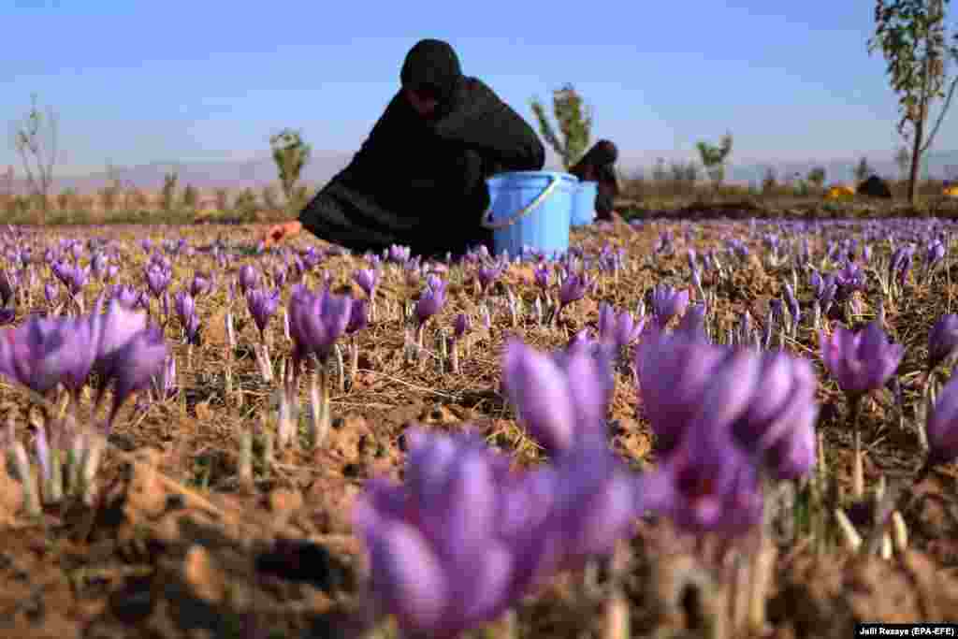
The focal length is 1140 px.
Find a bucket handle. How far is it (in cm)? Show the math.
Position in the image: (522, 210)
Endpoints: (483, 227), (558, 182)
Size in the image = sqrt((558 - 483)^2 + (227 - 182)^2) = 87 px
Actual size: about 31.7 cm
Depth = focal length * actual size / size in the image = 1140 * 31.7 / 87 = 415.4 cm
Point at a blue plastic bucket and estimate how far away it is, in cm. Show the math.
Position in the image: (529, 210)
Endpoints: (487, 228), (577, 182)
Size in the image = sqrt((577 - 487)^2 + (228 - 182)^2) = 101 px
Actual size: about 38.3 cm
Depth = focal length * actual size / size in the image = 1140 * 38.3 / 101 = 432.3 cm
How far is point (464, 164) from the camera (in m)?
4.50
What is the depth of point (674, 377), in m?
1.77
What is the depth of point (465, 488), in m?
1.65
